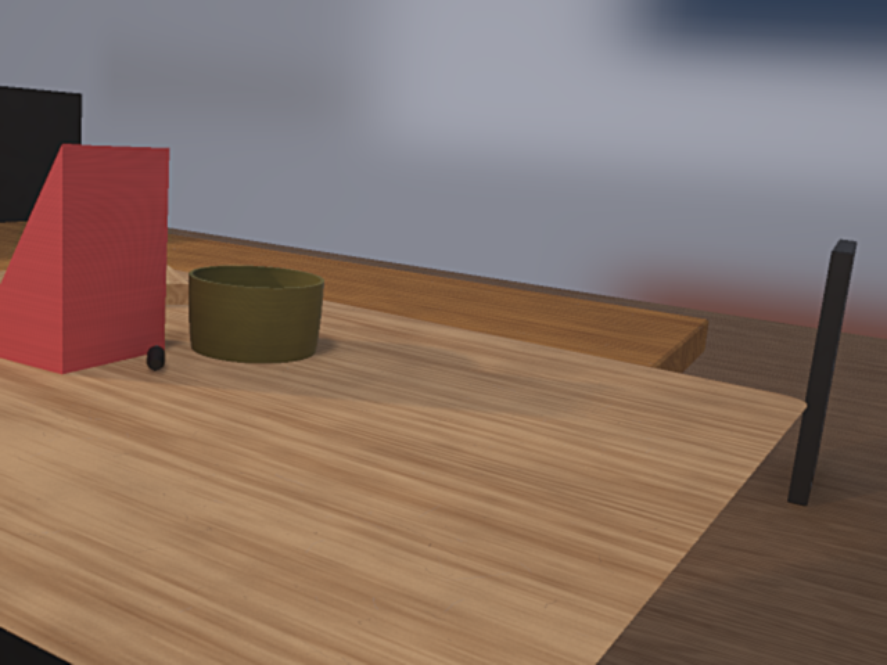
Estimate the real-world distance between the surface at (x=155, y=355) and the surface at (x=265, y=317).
around 0.06 m

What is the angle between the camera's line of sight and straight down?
around 78 deg

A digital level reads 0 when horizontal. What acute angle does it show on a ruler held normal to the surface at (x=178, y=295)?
around 0 deg

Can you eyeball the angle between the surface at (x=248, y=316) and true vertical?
around 2 deg

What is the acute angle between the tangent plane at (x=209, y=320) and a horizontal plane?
around 87 deg

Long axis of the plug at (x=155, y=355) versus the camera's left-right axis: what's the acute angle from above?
around 74 deg

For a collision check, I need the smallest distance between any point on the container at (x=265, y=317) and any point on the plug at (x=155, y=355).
around 0.02 m

